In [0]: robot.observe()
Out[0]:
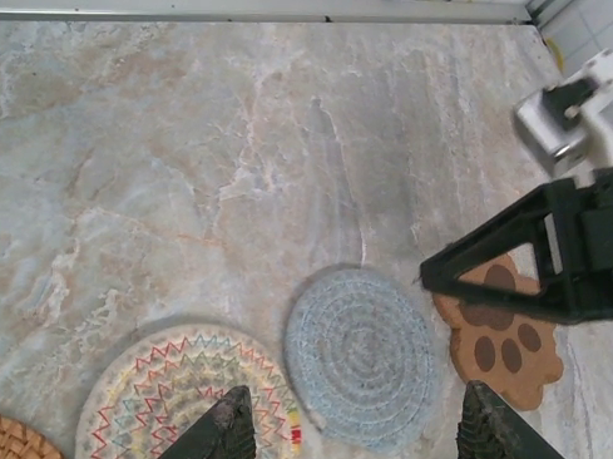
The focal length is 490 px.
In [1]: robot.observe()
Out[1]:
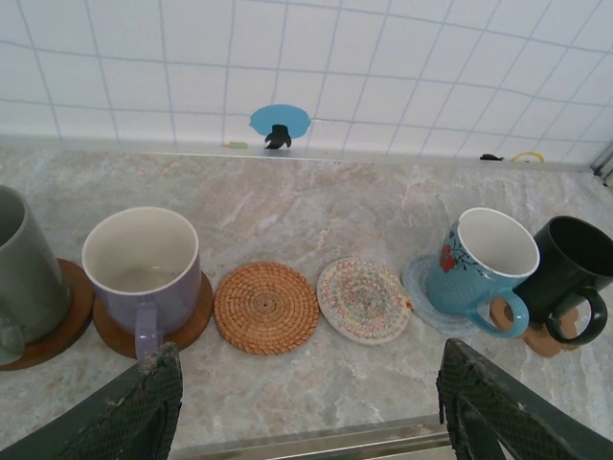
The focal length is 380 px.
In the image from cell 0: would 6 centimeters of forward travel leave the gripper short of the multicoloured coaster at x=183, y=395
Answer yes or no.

Yes

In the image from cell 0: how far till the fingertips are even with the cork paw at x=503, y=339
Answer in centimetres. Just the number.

21.5

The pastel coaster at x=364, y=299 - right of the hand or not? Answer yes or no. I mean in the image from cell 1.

Yes

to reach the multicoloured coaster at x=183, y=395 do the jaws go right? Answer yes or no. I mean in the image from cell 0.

No

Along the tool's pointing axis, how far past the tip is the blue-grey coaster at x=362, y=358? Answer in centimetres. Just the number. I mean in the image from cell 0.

15.9

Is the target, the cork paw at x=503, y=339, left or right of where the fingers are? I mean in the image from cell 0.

right

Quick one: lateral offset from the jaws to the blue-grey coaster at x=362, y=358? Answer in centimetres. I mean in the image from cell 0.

0.5 to the right

